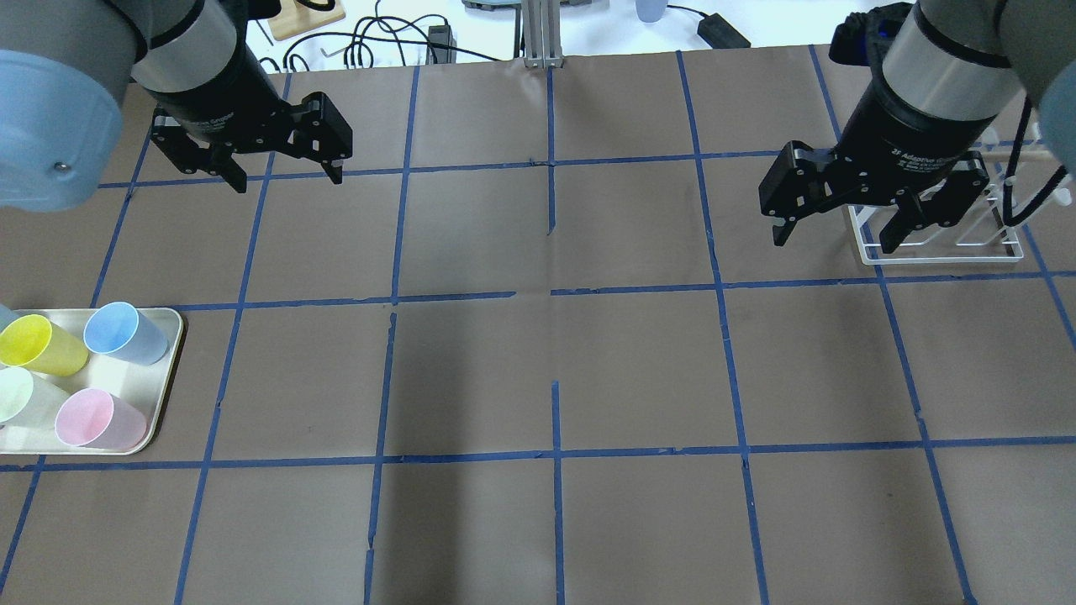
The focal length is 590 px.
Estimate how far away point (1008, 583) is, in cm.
69.7
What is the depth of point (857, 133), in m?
0.402
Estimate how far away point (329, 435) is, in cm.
81.1
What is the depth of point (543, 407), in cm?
81.2
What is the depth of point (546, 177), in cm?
97.4
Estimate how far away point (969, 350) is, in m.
0.813
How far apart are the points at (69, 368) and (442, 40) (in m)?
0.868
